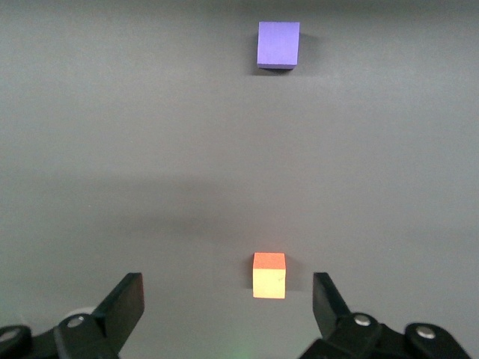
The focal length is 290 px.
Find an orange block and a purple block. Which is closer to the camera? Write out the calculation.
Orange block: pixel (269, 275), depth ≈ 54.3 cm
Purple block: pixel (279, 45), depth ≈ 43.9 cm
Compare the depths: 43.9 < 54.3
Answer: purple block
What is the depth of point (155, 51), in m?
0.513
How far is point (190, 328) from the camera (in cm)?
65.5
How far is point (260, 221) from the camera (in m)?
0.573
